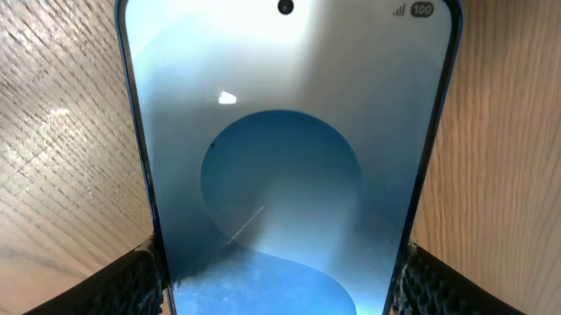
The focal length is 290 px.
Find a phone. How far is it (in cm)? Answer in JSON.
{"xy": [287, 88], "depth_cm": 6.7}
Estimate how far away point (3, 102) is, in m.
0.137
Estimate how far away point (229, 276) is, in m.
0.089
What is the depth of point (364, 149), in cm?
7.2
